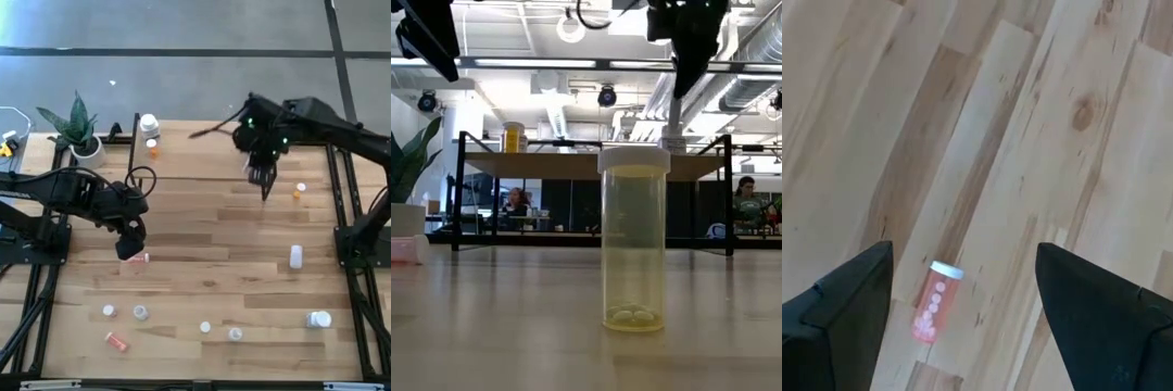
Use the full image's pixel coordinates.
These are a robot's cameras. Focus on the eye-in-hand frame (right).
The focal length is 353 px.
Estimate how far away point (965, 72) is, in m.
0.330
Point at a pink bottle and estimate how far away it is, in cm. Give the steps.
Location: (934, 301)
Edges: (918, 339), (949, 264)
Apparent span = sqrt((949 - 918)^2 + (339 - 264)^2) = 81 px
Physical span: about 6.8 cm
Depth = focal length * physical span / apparent span = 353 * 6.8 / 81 = 29.6 cm
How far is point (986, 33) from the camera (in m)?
0.338
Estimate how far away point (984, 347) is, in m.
0.303
